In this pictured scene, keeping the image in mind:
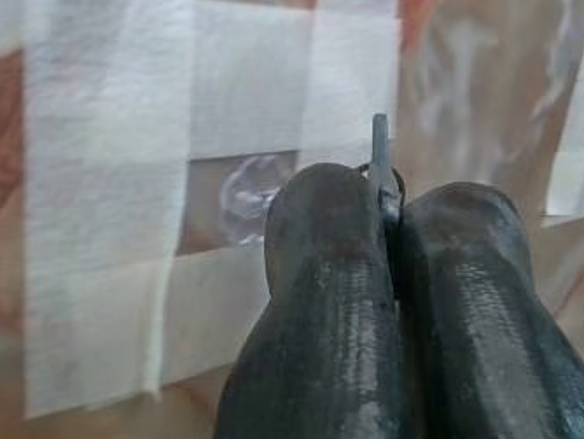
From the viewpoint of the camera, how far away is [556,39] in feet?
0.822

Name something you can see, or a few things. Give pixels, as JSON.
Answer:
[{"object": "clear hook", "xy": [252, 195]}, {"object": "thin metal key ring", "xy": [380, 147]}]

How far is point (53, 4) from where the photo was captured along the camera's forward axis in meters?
0.119

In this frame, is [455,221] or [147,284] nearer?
[455,221]

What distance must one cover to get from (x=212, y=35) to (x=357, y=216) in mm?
68

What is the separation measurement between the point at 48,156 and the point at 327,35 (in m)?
0.071

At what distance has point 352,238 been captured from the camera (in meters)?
0.081

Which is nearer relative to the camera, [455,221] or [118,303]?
[455,221]

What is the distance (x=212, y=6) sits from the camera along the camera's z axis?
140mm

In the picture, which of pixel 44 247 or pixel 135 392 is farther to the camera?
pixel 135 392

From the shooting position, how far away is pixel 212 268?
0.165 m

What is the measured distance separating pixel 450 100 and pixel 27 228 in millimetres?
132

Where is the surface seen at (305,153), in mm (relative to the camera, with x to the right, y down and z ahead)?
(3, -16, 173)

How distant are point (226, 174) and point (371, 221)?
0.073m

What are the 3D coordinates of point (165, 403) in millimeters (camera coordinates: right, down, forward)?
(-29, 42, 170)

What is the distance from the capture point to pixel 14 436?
145 millimetres

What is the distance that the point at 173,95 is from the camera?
0.141 meters

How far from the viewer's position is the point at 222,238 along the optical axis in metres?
0.164
